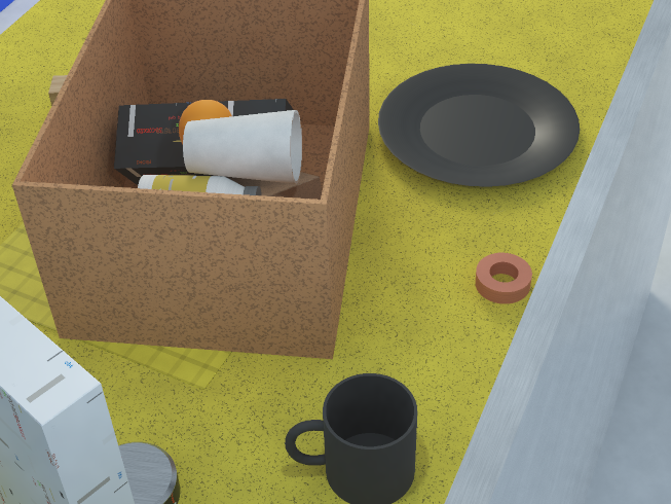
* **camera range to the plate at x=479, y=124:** 142.0 centimeters
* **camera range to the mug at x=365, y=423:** 106.1 centimeters
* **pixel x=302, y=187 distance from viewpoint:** 119.0 centimeters
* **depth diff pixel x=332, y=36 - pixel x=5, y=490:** 36.8 centimeters
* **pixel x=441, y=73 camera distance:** 148.6 centimeters
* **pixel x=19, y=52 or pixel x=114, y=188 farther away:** pixel x=19, y=52
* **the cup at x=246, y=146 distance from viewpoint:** 107.2 centimeters
